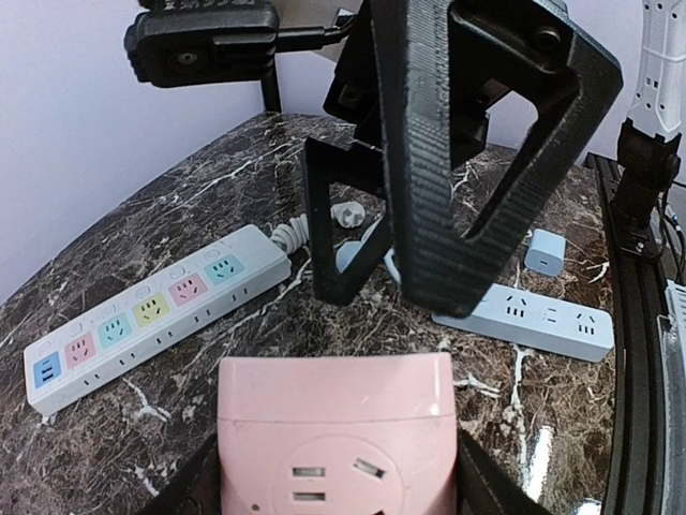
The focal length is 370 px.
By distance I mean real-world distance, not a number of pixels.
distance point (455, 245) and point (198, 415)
roughly 10.8 in
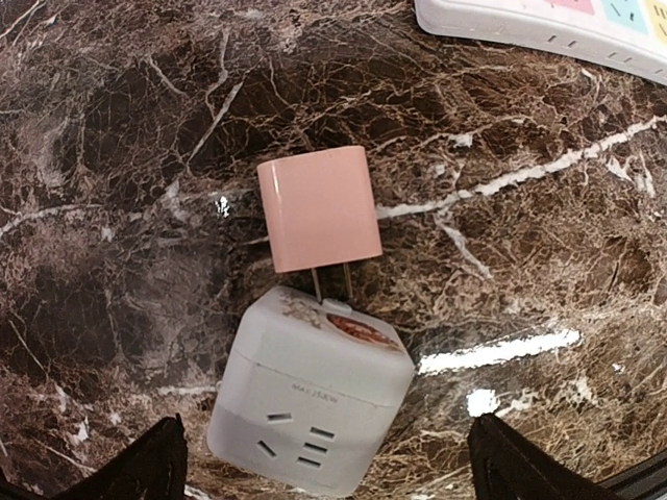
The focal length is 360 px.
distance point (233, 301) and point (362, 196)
roughly 3.0 in
